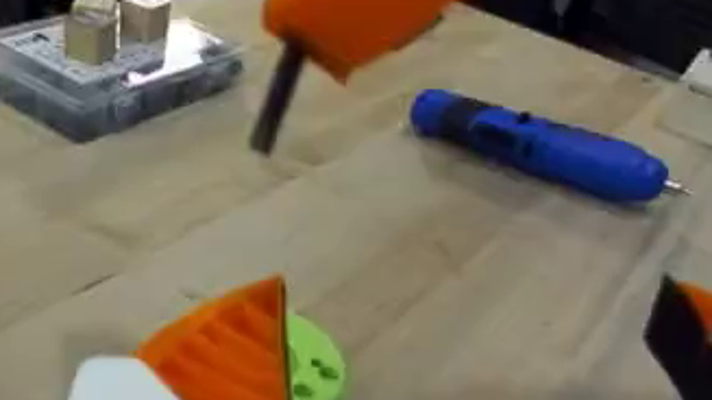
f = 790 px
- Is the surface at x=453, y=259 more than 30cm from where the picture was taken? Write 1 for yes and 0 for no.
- 1
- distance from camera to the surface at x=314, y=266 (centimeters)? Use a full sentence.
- The distance between the lens and the surface at x=314, y=266 is 48.0cm.
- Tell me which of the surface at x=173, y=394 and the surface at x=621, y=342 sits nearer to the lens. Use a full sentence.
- Of the surface at x=173, y=394 and the surface at x=621, y=342, the one in front from the camera's view is the surface at x=173, y=394.
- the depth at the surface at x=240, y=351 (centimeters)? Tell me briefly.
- From the lens, the surface at x=240, y=351 is about 12.2cm away.
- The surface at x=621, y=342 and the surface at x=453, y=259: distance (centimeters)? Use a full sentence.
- A string stretched from the surface at x=621, y=342 to the surface at x=453, y=259 would measure 11.1cm.
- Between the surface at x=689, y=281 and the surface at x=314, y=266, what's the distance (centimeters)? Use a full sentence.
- In the real scene, the surface at x=689, y=281 and the surface at x=314, y=266 are separated by 26.1cm, point to point.
